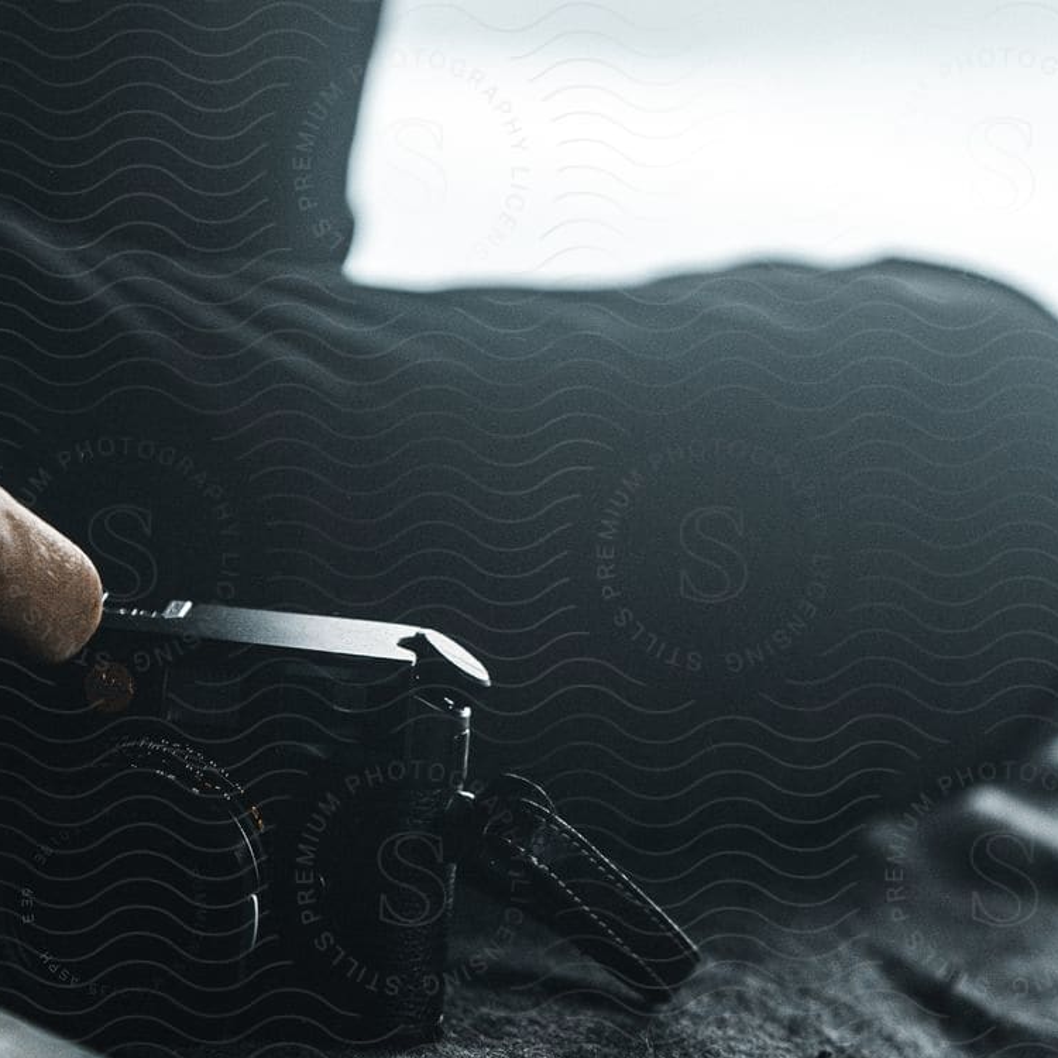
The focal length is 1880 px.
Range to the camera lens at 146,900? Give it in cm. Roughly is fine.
38 cm.
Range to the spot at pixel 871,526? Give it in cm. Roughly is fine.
49 cm.
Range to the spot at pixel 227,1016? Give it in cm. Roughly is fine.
39 cm.
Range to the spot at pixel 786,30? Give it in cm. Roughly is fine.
53 cm.
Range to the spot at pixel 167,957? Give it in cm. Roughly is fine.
38 cm.
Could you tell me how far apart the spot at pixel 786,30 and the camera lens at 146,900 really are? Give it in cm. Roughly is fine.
31 cm.
